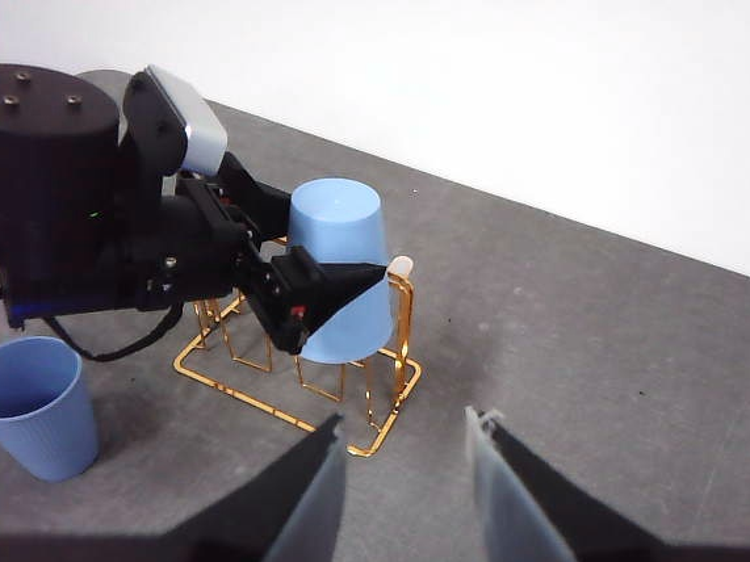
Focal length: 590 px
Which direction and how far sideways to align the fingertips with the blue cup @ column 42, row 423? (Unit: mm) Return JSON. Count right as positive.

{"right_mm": -276}

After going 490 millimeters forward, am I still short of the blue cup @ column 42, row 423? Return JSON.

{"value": false}

